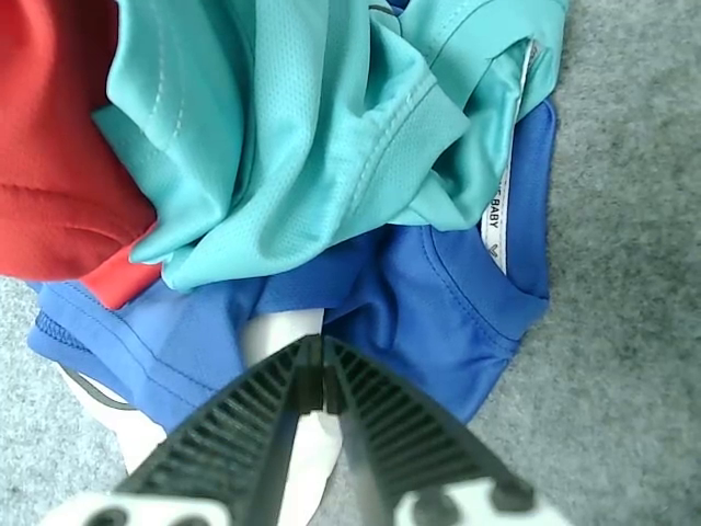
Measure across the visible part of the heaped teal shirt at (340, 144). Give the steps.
Real size ≈ 13.9 cm
Endpoints: (112, 144), (509, 144)
Size in pixels = 509 - 112 = 397 px
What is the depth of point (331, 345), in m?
0.125
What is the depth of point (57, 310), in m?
0.219
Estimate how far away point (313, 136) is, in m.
0.143
